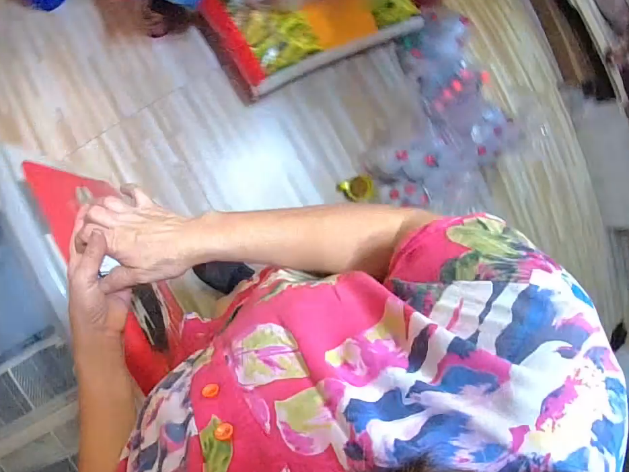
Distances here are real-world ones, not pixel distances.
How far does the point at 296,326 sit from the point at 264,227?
0.125m

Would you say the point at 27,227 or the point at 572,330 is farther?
the point at 27,227

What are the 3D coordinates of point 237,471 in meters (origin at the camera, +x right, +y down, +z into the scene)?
(-0.039, 0.133, 0.204)

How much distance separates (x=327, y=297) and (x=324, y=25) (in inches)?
40.04

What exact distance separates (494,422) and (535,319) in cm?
5.4

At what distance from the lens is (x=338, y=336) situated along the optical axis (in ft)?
0.833

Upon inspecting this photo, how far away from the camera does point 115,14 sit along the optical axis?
108.7cm

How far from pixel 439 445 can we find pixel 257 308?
0.187 m

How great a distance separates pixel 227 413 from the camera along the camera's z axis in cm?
24.5

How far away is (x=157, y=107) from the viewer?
117.2 centimetres

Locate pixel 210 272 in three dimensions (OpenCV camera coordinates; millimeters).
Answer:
(-288, 103, 1123)

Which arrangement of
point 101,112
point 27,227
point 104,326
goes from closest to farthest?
point 104,326 < point 27,227 < point 101,112

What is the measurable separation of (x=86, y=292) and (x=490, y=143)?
1.275 m

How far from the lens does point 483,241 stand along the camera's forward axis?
0.780 ft

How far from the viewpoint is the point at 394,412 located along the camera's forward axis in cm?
18.7

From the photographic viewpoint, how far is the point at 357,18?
42.61 inches

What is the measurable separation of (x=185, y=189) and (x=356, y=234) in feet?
3.245

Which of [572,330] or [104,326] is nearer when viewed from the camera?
[572,330]

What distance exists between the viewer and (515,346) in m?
0.171

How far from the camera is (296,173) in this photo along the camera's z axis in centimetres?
128.5

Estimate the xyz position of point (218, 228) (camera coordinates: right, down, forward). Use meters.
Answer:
(-0.089, -0.007, 0.380)

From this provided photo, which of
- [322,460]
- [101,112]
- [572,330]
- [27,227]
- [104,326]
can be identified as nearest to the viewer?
[572,330]
